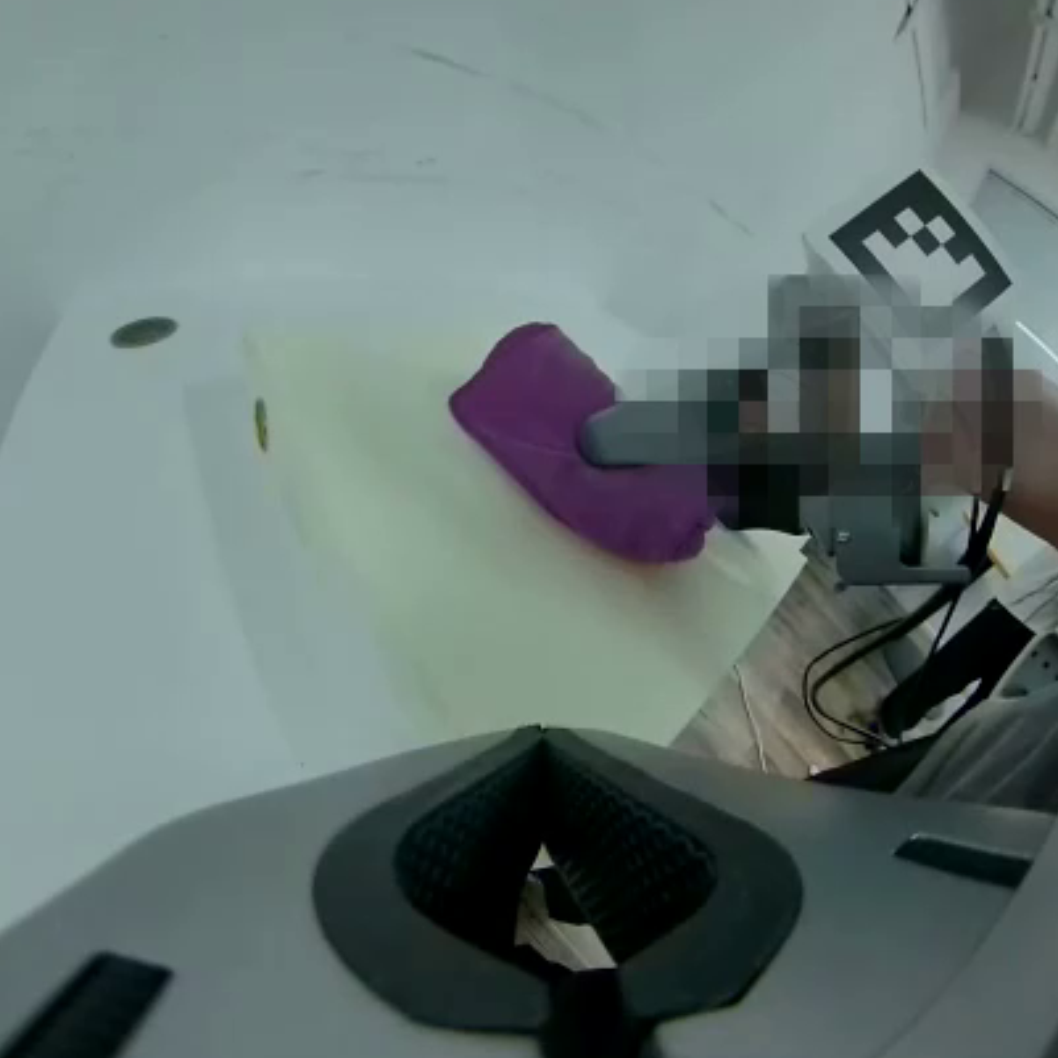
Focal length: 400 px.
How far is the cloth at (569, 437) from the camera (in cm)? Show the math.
Real span ≈ 14.5 cm
Edges: (486, 359), (693, 554)
Span in the image = √((693 − 486)² + (554 − 359)²) = 284 px
Distance from the camera = focal length × real span ÷ span in the image = 400 × 14.5 ÷ 284 = 20.4 cm
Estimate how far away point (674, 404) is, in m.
0.153
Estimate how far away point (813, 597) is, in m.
1.863
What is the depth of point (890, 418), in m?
0.107
